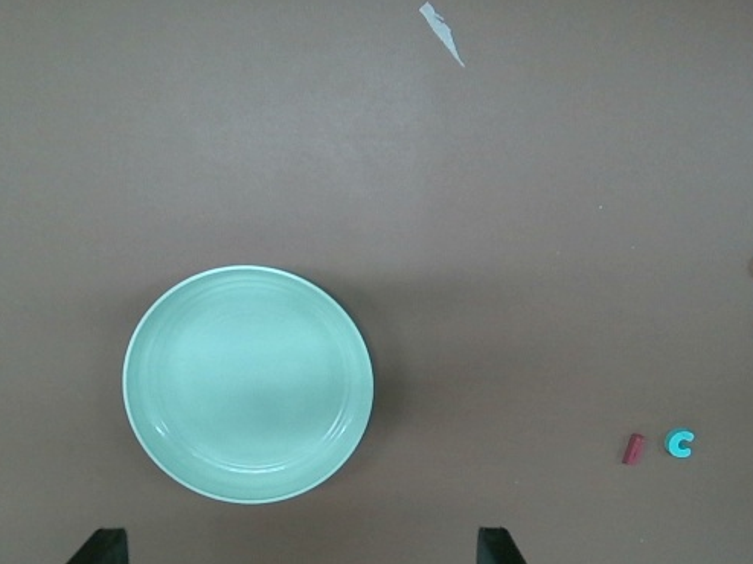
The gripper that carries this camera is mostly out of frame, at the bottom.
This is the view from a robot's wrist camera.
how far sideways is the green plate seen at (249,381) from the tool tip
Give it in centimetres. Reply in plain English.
6.7 centimetres to the left.
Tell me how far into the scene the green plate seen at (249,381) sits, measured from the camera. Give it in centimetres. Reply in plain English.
I'd estimate 48.9 centimetres.
